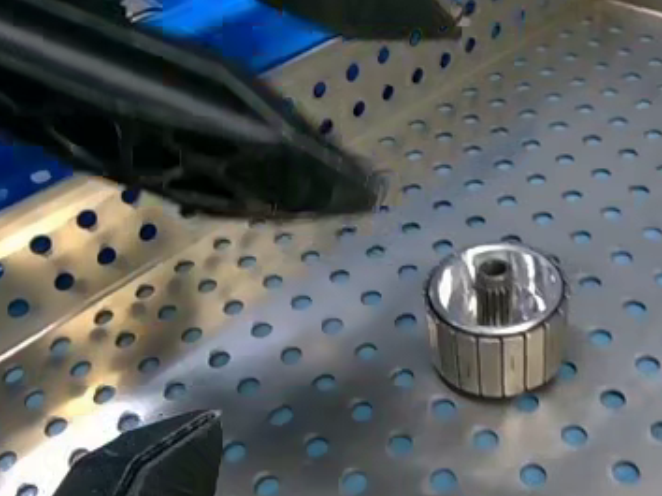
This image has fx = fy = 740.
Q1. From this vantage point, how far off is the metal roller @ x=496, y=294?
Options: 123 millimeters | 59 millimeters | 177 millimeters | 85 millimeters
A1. 177 millimeters

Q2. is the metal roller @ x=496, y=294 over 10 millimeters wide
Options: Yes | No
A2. Yes

